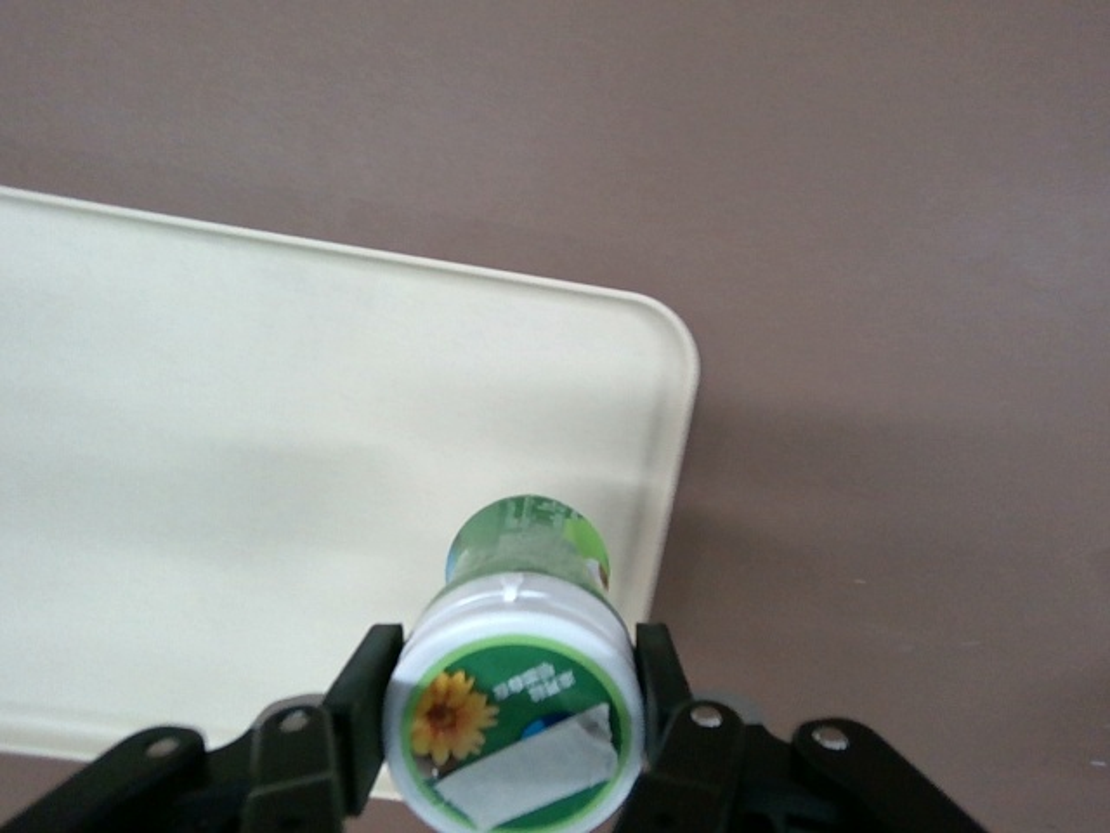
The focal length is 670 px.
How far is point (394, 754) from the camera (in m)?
0.13
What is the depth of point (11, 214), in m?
0.28
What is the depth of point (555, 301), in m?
0.30
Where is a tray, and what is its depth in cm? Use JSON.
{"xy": [262, 469], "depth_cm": 31.0}
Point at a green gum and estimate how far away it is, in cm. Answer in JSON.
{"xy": [515, 670], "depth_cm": 13.0}
